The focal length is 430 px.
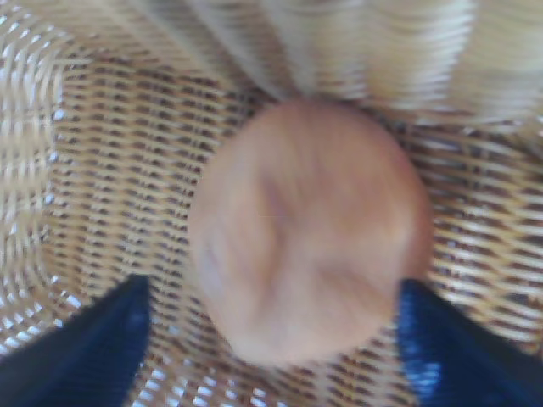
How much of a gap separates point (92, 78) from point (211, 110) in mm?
61

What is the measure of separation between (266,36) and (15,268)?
0.564 feet

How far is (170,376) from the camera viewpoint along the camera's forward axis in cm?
18.5

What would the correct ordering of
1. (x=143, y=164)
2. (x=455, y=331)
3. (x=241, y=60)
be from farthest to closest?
(x=143, y=164) → (x=241, y=60) → (x=455, y=331)

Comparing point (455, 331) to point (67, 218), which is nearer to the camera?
point (455, 331)

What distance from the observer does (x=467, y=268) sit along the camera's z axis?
0.150 meters

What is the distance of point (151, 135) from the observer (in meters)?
0.187

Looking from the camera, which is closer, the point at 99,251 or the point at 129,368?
the point at 129,368

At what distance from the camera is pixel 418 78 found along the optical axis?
119 mm

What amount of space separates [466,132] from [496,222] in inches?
1.27

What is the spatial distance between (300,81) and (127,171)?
9.4cm

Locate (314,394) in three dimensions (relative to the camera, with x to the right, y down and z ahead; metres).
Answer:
(0.017, 0.079, 0.176)

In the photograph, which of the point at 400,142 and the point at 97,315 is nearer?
the point at 97,315

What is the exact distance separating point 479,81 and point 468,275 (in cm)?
7.0

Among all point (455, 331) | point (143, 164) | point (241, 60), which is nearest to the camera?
point (455, 331)

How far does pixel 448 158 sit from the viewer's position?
0.480ft

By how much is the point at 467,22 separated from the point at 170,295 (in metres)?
0.158

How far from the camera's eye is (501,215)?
0.144m

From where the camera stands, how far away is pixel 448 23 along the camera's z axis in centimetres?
9.0

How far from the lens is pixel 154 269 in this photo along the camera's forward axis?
0.195m

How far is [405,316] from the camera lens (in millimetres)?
110

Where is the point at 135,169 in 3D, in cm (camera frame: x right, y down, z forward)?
(-6.3, -1.5, 19.4)

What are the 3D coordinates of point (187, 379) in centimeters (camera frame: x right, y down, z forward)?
(-3.7, 7.6, 18.5)
